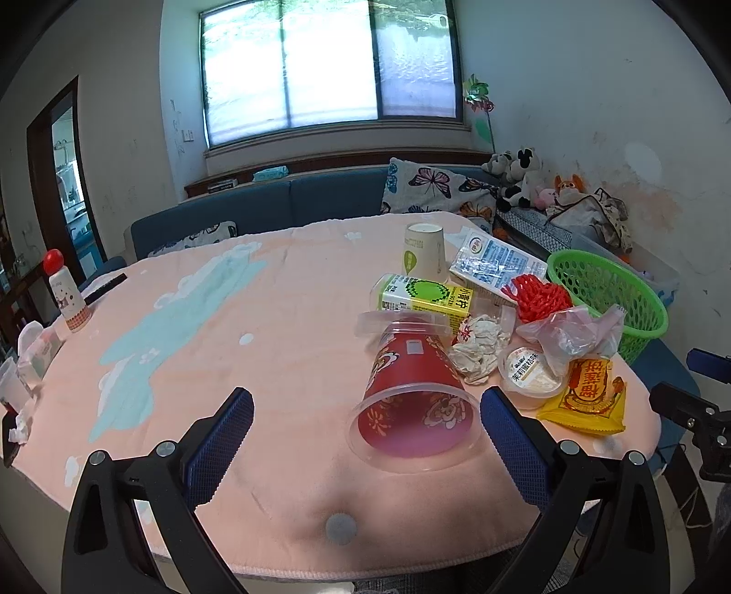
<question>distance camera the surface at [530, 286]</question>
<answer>~23.8 cm.</answer>
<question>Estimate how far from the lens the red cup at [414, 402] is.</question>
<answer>~22.8 cm.</answer>
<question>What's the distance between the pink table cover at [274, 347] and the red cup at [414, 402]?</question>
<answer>~17.1 cm.</answer>
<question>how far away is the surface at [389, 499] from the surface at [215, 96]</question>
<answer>~252.9 cm.</answer>
